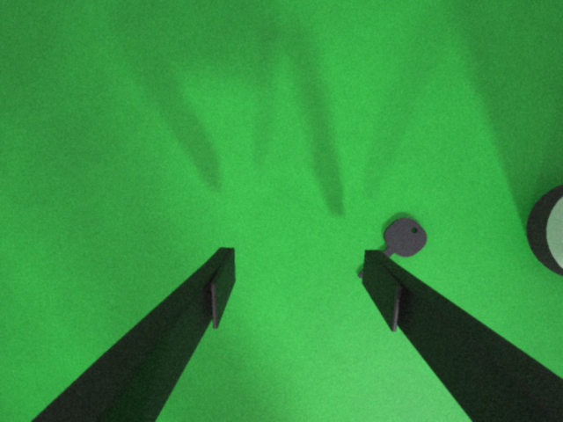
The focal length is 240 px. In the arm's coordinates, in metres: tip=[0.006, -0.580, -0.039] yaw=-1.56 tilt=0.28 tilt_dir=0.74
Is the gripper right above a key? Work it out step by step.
Key: pixel (403, 238)
Going straight down, the gripper lands at: (306, 251)
Gap right in the picture ≈ 0.066 m
Gap up in the picture ≈ 0.013 m
Picture right, in the arm's axes = (cos(yaw), sin(yaw)) = (cos(-1.56), sin(-1.56)) = (0.011, -1.000)
Picture up, in the arm's axes = (-sin(yaw), cos(yaw)) = (1.000, 0.011)
Move = gap right × picture right + gap up × picture up = 0.066 × (0.011, -1.000) + 0.013 × (1.000, 0.011) = (0.014, -0.066) m
Goal = tip + move = (0.006, -0.580) + (0.014, -0.066) = (0.020, -0.646) m
Distance to move = √(0.014² + (-0.066)²) = 0.067 m
Lined up (within 0.02 m)? 0.067 ≥ 0.02, so no
